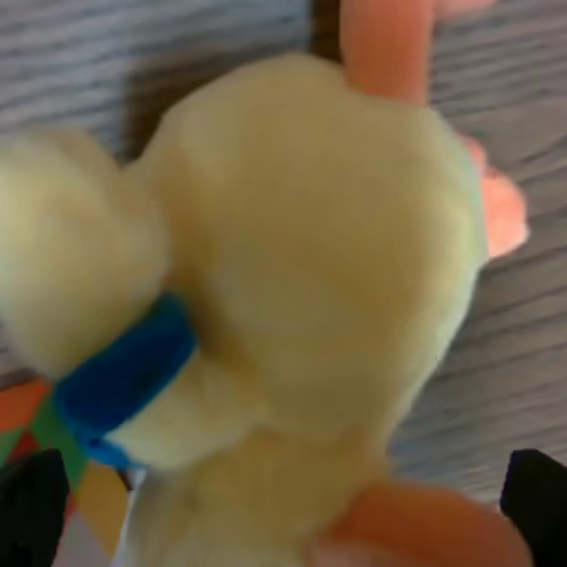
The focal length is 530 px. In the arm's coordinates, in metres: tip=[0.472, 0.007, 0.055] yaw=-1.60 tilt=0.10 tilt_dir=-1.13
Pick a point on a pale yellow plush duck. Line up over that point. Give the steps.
Pale yellow plush duck: at (298, 259)
Where the gripper would land: (275, 480)
Gap right in the image ~ 0.006 m
Gap up in the image ~ 0.036 m
Image right, in the arm's axes = (cos(yaw), sin(yaw)) = (cos(-1.60), sin(-1.60)) = (-0.029, -1.000)
Image up, in the arm's axes = (-sin(yaw), cos(yaw)) = (1.000, -0.029)
Move = gap right * image right + gap up * image up = 0.006 * (-0.029, -1.000) + 0.036 * (1.000, -0.029) = (0.036, -0.007) m
Target = tip + move = (0.472, 0.007) + (0.036, -0.007) = (0.508, 0.000) m
Distance to move = sqrt(0.036**2 + (-0.007)**2) = 0.037 m
Already lined up (within 0.02 m)? 0.037 >= 0.02, so no
